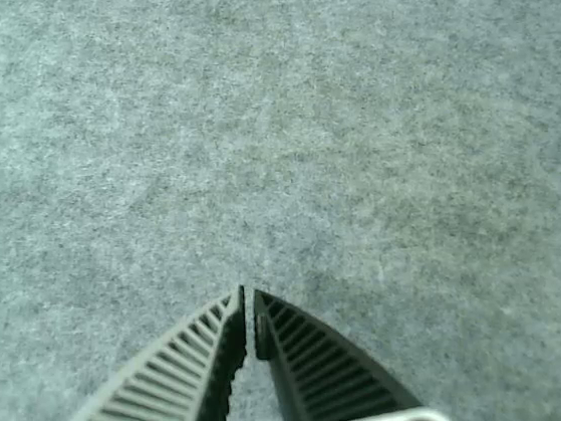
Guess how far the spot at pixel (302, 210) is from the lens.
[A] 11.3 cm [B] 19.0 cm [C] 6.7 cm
B
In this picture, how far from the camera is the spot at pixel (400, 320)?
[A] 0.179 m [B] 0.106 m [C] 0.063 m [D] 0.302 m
A
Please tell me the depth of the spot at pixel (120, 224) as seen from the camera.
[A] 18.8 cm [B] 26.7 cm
A
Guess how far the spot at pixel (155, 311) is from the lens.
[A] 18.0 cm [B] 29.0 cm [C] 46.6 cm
A
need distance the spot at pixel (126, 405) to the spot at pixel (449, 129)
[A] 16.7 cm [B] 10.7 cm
A
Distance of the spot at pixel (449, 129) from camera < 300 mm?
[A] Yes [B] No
A
